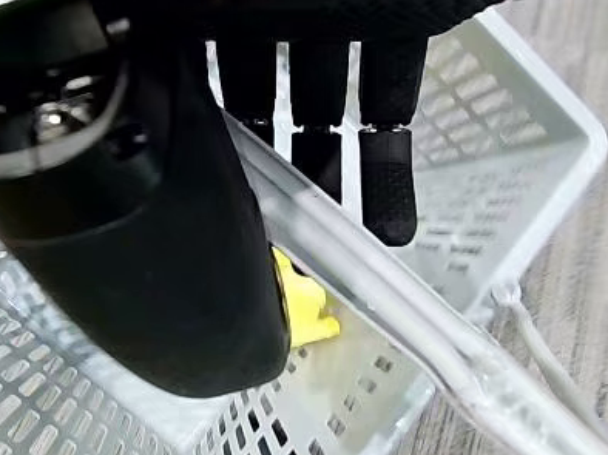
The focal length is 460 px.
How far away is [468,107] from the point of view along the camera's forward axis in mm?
347

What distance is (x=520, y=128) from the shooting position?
1.051ft

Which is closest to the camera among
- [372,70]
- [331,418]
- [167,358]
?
[167,358]

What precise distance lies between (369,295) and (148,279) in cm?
5.3

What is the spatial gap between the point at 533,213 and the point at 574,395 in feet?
0.431

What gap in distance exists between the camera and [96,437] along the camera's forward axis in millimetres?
307

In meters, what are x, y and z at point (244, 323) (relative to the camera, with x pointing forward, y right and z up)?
(0.083, -0.011, -0.017)

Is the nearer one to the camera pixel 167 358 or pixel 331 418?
pixel 167 358

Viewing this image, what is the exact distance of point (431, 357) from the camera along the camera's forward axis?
11.5 cm

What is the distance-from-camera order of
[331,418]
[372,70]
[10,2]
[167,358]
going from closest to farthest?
[10,2]
[167,358]
[372,70]
[331,418]

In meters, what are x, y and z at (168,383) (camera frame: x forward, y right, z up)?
(0.090, -0.026, -0.029)

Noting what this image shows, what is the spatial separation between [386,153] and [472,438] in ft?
1.710

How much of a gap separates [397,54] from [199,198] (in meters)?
0.074

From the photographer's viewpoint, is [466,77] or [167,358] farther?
[466,77]

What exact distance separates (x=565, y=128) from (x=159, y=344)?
296 mm

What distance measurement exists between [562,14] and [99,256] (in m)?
0.894

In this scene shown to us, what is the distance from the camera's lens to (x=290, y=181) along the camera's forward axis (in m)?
0.098

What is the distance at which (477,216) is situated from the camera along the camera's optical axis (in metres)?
0.315

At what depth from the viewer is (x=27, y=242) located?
0.190 ft

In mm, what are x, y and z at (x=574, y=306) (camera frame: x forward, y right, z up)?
(595, 333, -95)

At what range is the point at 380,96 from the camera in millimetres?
125

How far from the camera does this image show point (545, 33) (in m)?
0.739

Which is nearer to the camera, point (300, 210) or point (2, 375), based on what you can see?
point (300, 210)
